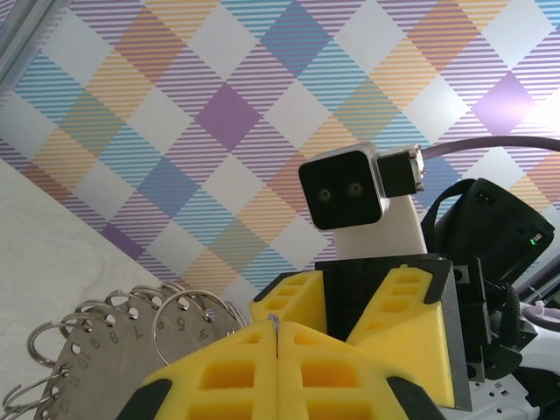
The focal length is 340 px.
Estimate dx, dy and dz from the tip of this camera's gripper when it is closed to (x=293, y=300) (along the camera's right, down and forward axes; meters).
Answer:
(0.007, 0.004, 0.058)

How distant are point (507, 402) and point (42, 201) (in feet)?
2.339

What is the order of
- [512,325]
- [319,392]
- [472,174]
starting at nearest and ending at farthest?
[319,392] < [512,325] < [472,174]

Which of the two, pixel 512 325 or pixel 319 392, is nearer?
pixel 319 392

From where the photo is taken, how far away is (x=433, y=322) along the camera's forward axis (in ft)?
0.366

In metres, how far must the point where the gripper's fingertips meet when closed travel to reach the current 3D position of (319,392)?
0.035

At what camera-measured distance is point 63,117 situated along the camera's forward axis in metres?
0.613

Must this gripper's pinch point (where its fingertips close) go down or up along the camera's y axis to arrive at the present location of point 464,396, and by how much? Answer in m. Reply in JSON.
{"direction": "down", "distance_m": 0.028}

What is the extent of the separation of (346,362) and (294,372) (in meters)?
0.012

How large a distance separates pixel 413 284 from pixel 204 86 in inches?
21.85

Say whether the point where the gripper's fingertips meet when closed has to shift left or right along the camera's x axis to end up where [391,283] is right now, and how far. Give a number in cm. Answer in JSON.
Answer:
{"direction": "right", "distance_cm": 4.7}

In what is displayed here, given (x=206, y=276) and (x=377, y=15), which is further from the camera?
(x=206, y=276)

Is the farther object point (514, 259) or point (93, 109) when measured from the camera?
point (93, 109)

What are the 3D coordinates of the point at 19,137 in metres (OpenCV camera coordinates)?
(-0.467, -0.134, 0.622)

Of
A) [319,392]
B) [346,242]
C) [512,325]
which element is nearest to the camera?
[319,392]

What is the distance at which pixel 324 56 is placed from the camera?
0.585 meters

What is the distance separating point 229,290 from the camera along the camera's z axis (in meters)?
0.716

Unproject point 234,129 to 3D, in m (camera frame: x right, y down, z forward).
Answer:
(-0.074, -0.147, 0.622)

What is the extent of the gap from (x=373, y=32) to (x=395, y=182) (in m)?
0.495

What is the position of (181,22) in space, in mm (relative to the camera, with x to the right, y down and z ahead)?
(-156, -315, 568)

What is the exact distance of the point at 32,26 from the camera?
0.547 meters

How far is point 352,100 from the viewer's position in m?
0.607

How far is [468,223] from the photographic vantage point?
22.9 cm

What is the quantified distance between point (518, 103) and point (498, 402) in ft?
1.634

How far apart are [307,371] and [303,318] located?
0.271 ft

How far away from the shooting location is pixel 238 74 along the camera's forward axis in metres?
0.594

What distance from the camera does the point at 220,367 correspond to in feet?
0.234
